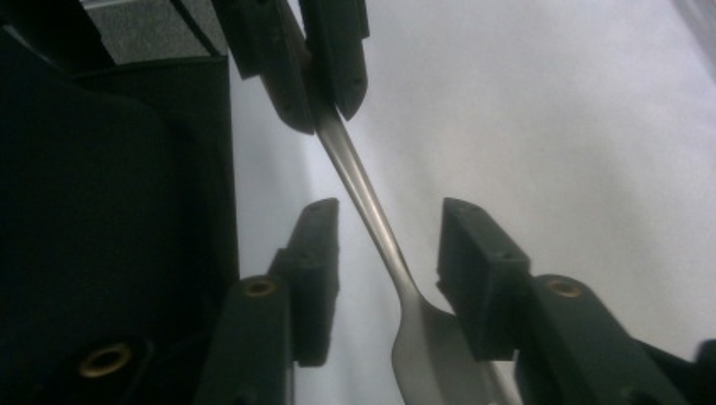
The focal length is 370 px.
What is the depth value of pixel (652, 238)?
Answer: Roughly 15.4 centimetres.
Tell me the distance between the camera and pixel (196, 316).
Answer: Roughly 17.9 centimetres.
Which is nearest the camera out of pixel (191, 122) and pixel (119, 36)?
Answer: Pixel (191, 122).
Which is nearer to the camera, would you say: pixel (669, 255) or pixel (181, 208)?
Answer: Pixel (669, 255).
